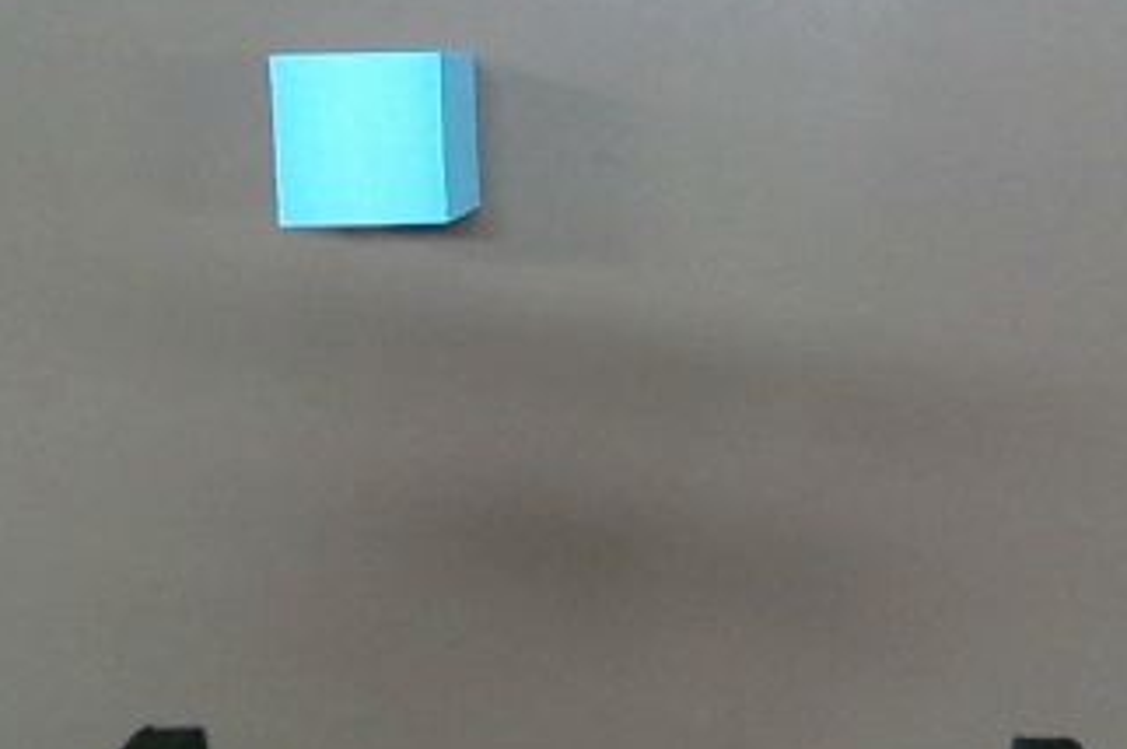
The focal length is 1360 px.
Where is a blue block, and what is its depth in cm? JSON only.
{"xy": [376, 127], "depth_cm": 47.2}
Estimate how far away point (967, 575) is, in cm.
55.5
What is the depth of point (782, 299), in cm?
53.9
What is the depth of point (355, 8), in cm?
52.3
